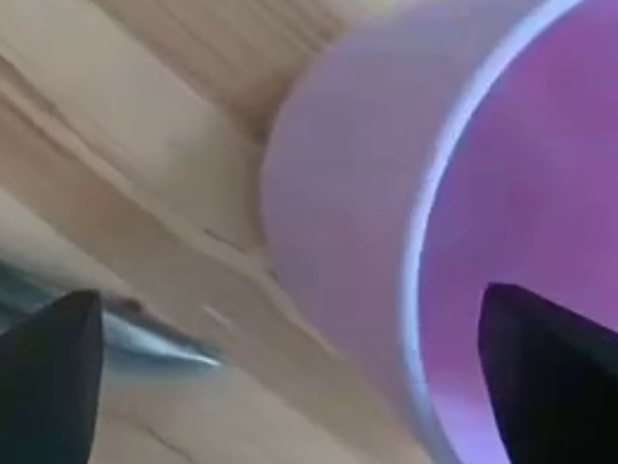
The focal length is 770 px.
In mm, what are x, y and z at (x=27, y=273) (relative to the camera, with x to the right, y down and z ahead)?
(-63, 9, 166)

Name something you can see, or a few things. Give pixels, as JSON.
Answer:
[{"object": "pale purple plastic cup", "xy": [607, 209]}]

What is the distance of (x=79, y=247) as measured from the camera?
0.569 feet

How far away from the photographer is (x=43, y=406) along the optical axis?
0.257ft

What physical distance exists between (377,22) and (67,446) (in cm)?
11.3

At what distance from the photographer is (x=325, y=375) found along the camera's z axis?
0.657 feet

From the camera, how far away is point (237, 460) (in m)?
0.198

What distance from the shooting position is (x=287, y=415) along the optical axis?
0.654ft

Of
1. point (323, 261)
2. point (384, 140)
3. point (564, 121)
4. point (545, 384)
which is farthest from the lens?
point (564, 121)

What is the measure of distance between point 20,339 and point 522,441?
2.40 inches

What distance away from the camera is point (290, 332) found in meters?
0.195

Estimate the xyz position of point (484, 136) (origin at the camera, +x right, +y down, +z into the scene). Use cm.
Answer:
(4.2, -2.4, 19.5)

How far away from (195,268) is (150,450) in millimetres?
47

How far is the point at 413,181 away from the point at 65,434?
52 mm

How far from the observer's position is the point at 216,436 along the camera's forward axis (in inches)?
7.67

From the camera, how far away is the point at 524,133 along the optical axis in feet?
0.627

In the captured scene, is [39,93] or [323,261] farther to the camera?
[39,93]

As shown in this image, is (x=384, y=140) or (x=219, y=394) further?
(x=219, y=394)
